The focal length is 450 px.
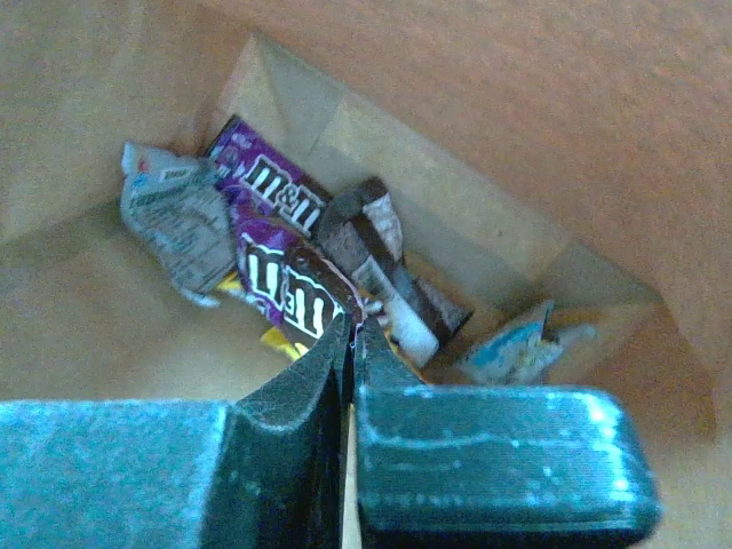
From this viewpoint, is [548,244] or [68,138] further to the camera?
[548,244]

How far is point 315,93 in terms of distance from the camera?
288 millimetres

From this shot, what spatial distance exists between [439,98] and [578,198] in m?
0.08

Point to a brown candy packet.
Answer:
[292, 292]

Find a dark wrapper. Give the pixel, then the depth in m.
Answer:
(383,263), 0.288 m

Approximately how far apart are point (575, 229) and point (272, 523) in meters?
0.26

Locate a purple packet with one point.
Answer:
[269,183]

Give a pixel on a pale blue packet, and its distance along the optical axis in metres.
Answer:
(509, 343), 0.292 metres

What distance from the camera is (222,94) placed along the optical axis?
290 millimetres

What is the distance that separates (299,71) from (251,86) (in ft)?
0.11

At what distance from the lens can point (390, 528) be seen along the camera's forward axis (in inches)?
1.11

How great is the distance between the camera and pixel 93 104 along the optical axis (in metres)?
0.19

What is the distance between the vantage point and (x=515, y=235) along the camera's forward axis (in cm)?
28.4

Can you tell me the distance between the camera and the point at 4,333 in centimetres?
18.0

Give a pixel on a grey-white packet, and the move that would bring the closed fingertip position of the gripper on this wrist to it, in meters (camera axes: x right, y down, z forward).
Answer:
(172, 217), offset (-0.114, -0.048, 0.110)

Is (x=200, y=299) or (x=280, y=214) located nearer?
(x=200, y=299)

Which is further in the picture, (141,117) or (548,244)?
(548,244)

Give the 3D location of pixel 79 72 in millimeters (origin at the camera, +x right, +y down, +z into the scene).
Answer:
(-117, -79, 176)

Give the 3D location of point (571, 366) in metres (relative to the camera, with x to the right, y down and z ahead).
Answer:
(0.131, 0.064, 0.299)

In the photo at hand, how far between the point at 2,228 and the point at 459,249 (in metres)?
0.24

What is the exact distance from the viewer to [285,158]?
0.997 ft

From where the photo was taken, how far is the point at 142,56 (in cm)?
20.4
